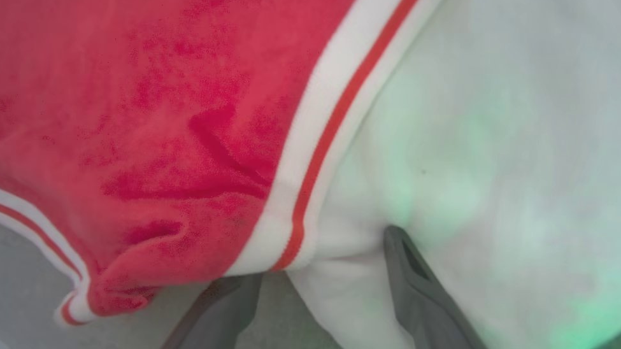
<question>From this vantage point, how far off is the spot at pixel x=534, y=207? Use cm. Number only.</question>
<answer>8.3</answer>
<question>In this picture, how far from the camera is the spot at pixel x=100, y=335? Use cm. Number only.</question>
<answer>12.3</answer>
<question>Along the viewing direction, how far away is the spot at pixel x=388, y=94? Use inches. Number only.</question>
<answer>3.7</answer>
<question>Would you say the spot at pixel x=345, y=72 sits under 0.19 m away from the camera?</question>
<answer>yes</answer>
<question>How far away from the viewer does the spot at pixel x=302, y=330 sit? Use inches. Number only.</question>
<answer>4.1</answer>
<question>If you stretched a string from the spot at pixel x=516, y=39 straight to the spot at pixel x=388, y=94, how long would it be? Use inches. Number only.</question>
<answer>1.4</answer>
